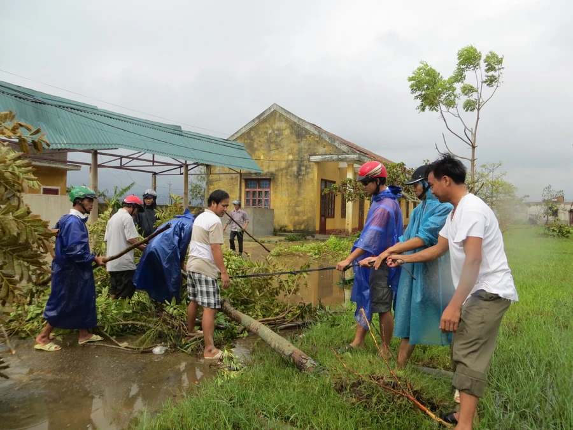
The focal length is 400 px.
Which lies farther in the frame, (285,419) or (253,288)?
(253,288)

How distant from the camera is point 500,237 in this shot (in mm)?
2455

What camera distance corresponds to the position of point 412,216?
11.6 feet

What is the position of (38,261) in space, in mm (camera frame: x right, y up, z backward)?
(-1765, -331, -2830)

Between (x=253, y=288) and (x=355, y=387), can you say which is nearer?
(x=355, y=387)

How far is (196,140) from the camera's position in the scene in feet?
51.6

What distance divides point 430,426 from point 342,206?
63.9 ft

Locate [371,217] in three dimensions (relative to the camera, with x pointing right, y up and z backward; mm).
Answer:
(831, -25, -3889)

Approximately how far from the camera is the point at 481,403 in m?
2.80

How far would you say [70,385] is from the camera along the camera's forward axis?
3.62 metres

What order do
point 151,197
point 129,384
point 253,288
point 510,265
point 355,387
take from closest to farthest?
point 355,387
point 129,384
point 253,288
point 151,197
point 510,265

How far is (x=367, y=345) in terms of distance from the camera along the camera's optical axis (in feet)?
13.6

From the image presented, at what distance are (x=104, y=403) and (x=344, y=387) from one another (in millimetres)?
1985

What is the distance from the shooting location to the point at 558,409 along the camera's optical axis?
8.45 ft

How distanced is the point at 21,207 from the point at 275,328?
10.8 ft

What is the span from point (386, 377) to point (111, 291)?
399 cm

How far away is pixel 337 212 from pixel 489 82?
990 cm

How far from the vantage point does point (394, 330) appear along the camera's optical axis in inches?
135

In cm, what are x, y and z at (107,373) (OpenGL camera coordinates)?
(-176, -155, -390)

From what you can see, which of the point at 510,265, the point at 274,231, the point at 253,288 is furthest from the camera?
the point at 274,231

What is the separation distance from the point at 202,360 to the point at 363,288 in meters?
1.88

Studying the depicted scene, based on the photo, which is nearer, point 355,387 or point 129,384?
point 355,387

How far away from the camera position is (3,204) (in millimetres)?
2848
